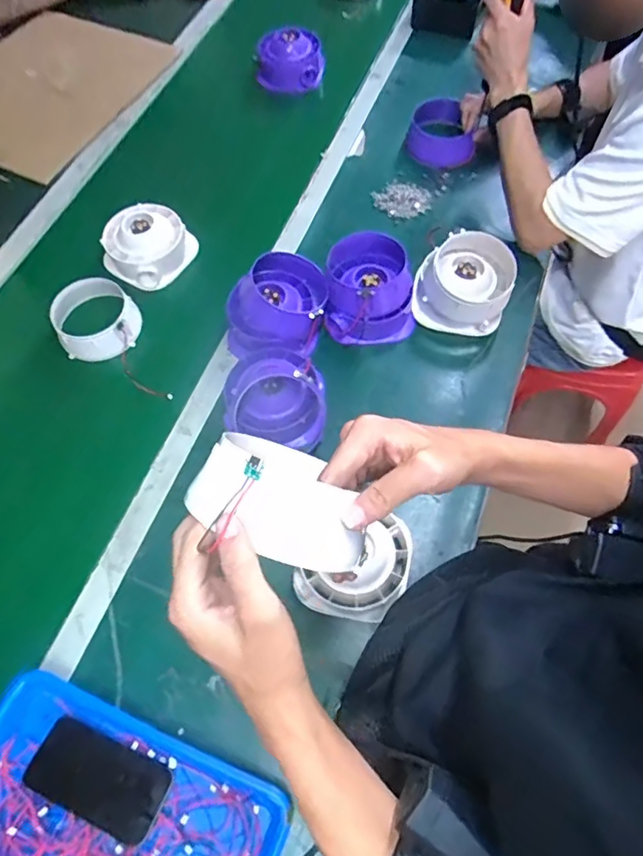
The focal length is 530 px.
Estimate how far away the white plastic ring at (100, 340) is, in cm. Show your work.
Edges: (49, 318), (142, 318)
Actual span across the view: about 14.1 cm
Span in the image = 142 - 49 = 93 px
Depth = focal length * actual span / span in the image = 530 * 14.1 / 93 = 80.4 cm
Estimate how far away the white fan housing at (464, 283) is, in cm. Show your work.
Edges: (463, 229), (464, 336)
Actual span across the view: about 16.0 cm
Span in the image = sqrt((464 - 463)^2 + (336 - 229)^2) = 107 px
Depth = focal length * actual span / span in the image = 530 * 16.0 / 107 = 79.3 cm
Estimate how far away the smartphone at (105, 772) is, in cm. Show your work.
Edges: (40, 744), (157, 812)
Actual span across the view: about 14.1 cm
Span in the image = sqrt((157 - 40)^2 + (812 - 744)^2) = 135 px
Depth = focal length * actual span / span in the image = 530 * 14.1 / 135 = 55.4 cm
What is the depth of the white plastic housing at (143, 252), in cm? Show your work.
Edges: (113, 276), (176, 213)
Actual span across the view: about 14.8 cm
Span in the image = sqrt((176 - 113)^2 + (276 - 213)^2) = 89 px
Depth = focal length * actual span / span in the image = 530 * 14.8 / 89 = 88.1 cm
